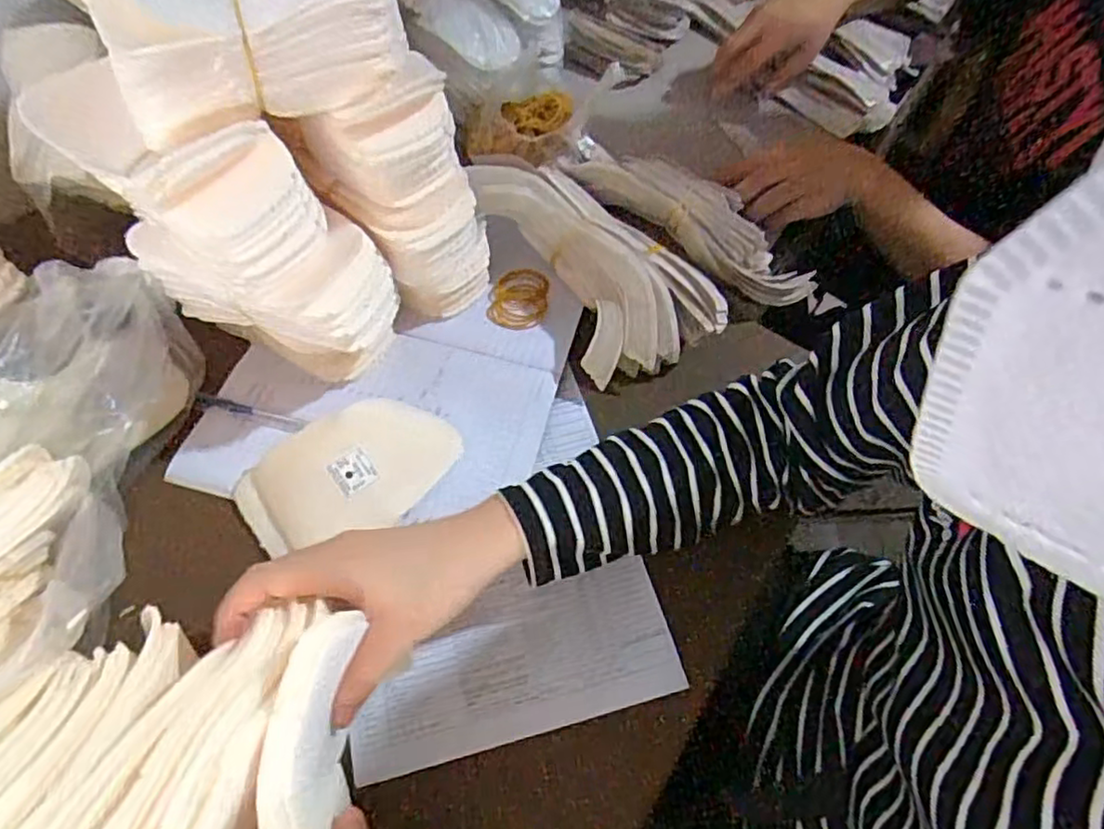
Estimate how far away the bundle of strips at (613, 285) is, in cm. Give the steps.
Opposite edges: (493, 157), (636, 375)
Real size ~ 21.8 cm
Size in the image = sqrt((636 - 493)**2 + (375 - 157)**2) = 261 px
Focal length ~ 660 px
Depth = focal length * real size / size in the image = 660 * 21.8 / 261 = 55.1 cm
